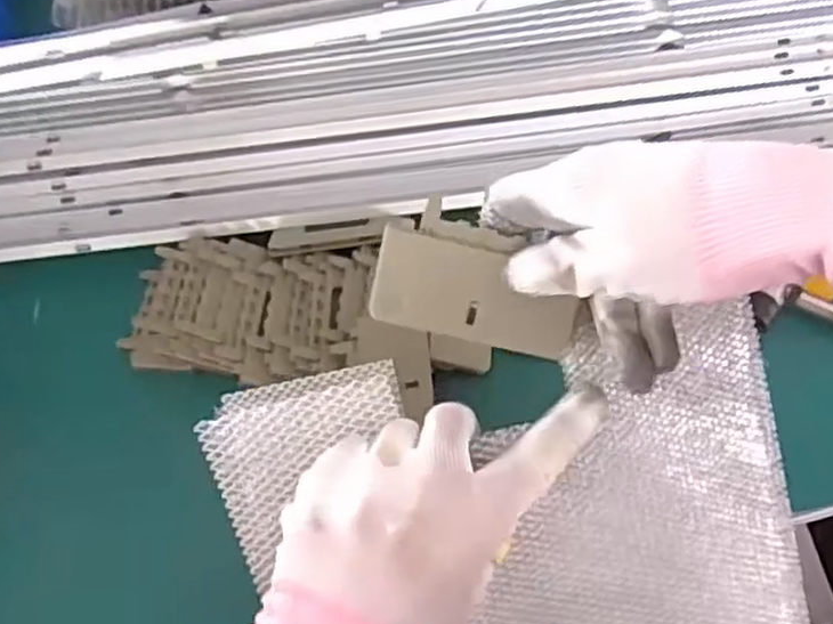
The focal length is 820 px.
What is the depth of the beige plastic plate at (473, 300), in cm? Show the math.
Opposite edges: (374, 272), (576, 317)
True size ≈ 8.8 cm
Size in the image = √((576 − 374)² + (317 − 272)²) = 207 px
Distance from the camera = focal length × true size / size in the image = 820 × 8.8 / 207 = 34.9 cm
